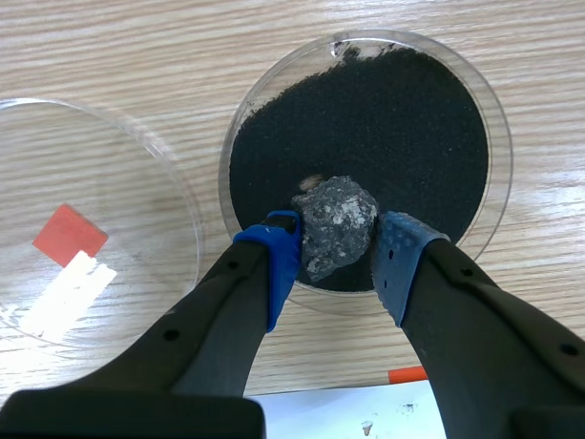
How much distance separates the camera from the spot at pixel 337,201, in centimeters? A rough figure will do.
About 14 centimeters
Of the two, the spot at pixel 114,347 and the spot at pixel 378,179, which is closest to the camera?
The spot at pixel 378,179
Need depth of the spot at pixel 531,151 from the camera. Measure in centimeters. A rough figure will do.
About 13 centimeters
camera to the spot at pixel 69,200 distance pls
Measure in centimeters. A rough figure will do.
About 14 centimeters
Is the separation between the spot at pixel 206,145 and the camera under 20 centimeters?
Yes
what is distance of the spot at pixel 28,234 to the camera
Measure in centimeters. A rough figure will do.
About 14 centimeters
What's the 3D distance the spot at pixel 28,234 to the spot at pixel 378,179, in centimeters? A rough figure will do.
About 13 centimeters
